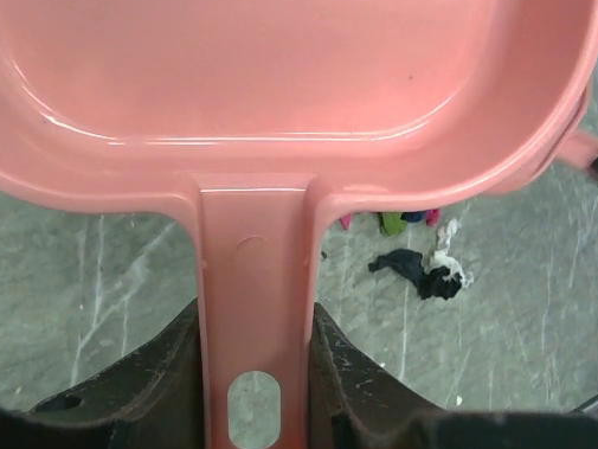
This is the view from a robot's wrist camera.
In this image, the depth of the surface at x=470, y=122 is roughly 0.12 m.
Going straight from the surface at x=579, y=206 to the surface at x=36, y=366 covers 0.66 m.
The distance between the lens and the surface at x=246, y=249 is 0.11 m.
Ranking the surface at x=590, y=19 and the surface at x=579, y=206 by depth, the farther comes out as the surface at x=579, y=206.
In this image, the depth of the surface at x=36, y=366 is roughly 0.31 m.
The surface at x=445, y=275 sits 0.51 m from the camera.
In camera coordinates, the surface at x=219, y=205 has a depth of 0.11 m.
